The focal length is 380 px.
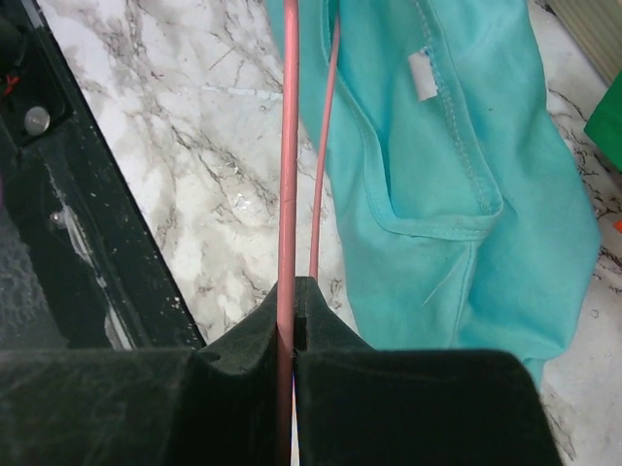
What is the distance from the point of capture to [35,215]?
378 mm

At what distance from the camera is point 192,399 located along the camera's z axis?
3.2 cm

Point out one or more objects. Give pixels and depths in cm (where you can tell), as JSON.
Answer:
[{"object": "t-shirt", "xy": [457, 194], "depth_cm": 23.0}, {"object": "hanger", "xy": [289, 146]}]

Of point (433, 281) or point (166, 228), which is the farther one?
point (166, 228)

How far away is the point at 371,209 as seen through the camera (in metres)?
0.256

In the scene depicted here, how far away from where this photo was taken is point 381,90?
0.836 ft

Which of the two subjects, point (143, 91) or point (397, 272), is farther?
point (143, 91)

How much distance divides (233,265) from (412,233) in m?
0.163

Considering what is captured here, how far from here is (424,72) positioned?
213 mm

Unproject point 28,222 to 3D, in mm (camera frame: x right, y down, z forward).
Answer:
(-285, -12, 379)

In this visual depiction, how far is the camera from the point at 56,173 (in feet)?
1.236

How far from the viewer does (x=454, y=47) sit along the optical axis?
246 mm

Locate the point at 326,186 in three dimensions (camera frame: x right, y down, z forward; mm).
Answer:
(11, -39, 315)

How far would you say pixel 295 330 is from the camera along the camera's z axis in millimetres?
91

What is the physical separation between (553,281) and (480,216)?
6.6cm

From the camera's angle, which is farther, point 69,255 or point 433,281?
point 69,255

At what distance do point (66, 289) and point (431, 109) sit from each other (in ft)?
1.177

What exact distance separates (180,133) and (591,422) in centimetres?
39.5
